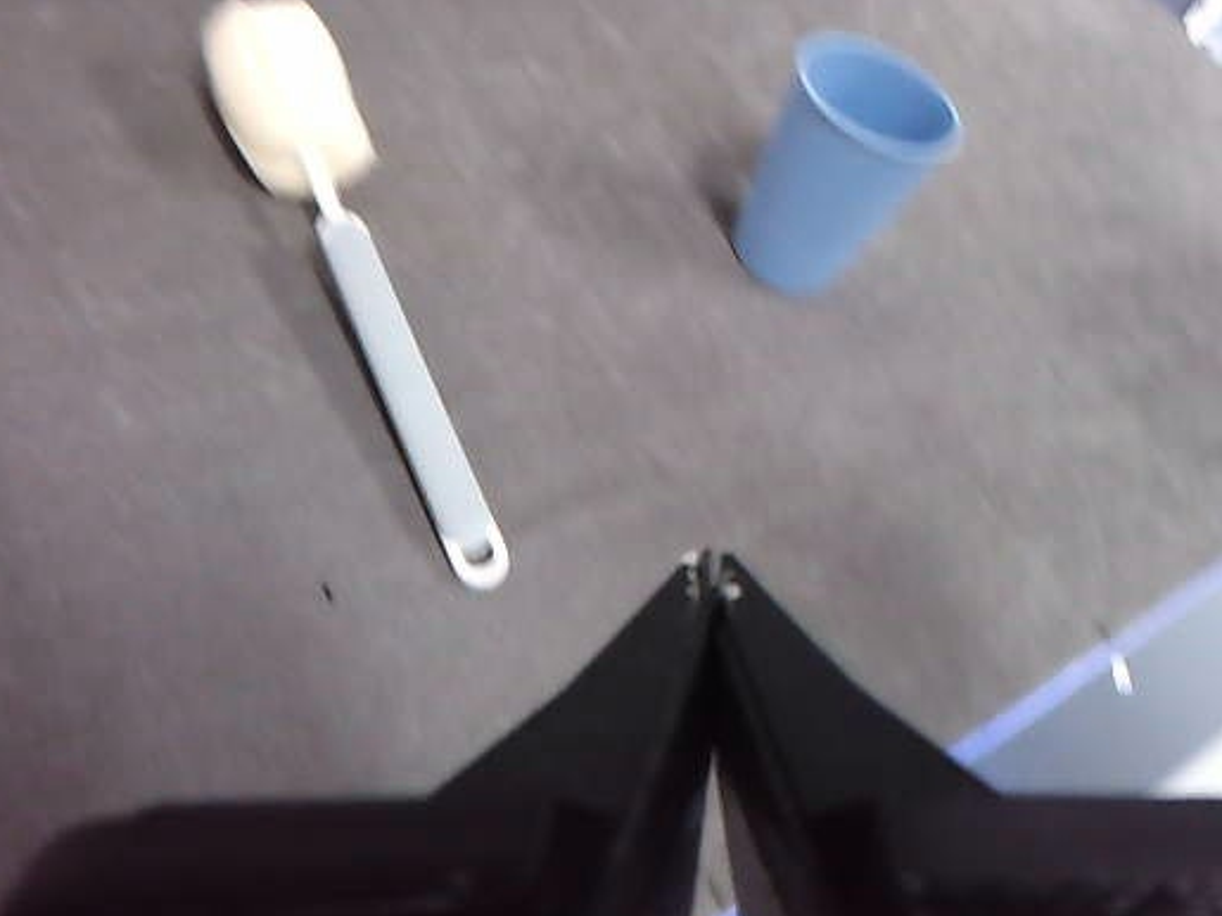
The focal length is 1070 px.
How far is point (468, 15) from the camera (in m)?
0.596
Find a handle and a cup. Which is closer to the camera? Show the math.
Handle: pixel (473, 549), depth ≈ 37.7 cm
Cup: pixel (831, 188), depth ≈ 47.3 cm
Depths: 37.7 < 47.3
Closer: handle
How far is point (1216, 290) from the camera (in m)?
0.703
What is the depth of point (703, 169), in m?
0.586
